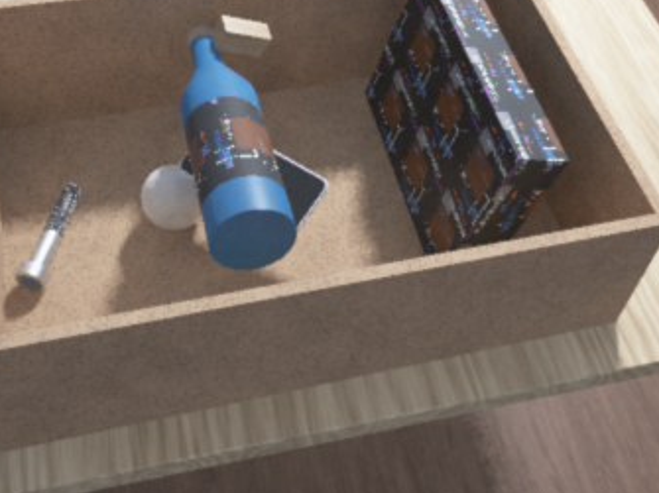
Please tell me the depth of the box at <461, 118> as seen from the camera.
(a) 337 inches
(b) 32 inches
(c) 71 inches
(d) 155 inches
b
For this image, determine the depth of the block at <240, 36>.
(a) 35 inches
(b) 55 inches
a
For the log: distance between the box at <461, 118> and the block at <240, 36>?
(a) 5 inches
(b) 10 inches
b
